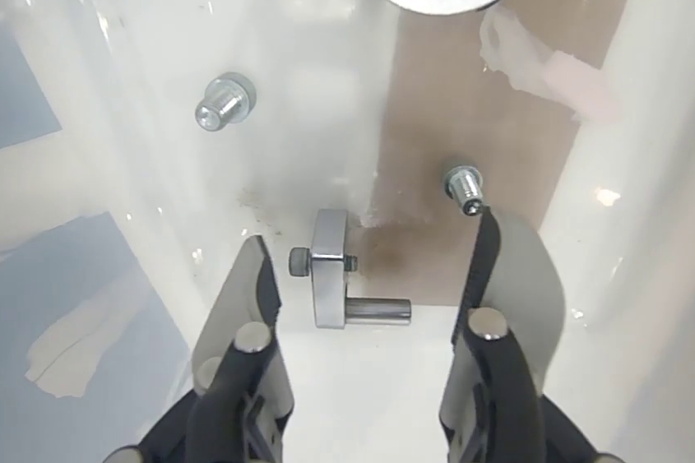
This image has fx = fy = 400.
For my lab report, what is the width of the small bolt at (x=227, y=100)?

about 1.3 centimetres

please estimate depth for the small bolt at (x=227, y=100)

about 10.9 centimetres

